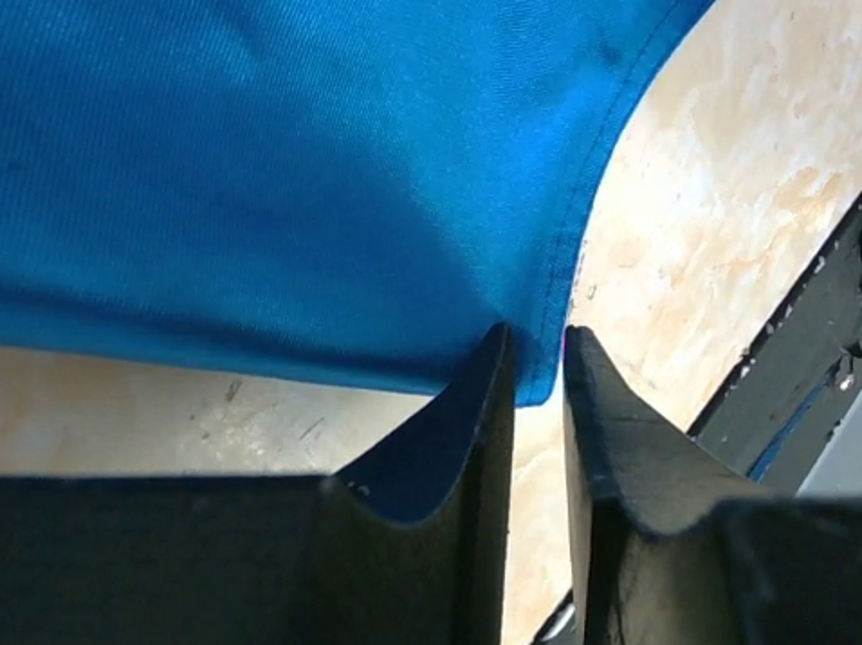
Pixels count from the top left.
Operator: What's the camera depth reading for the napkin at 215,83? Report lengths in centimetres. No need to be exact. Use a full sentence.
Robot: The image puts the napkin at 215,83 at a depth of 11cm.
Operator: Horizontally speaking, is the napkin at 215,83 right of the tool tip? (Y/N)
Robot: N
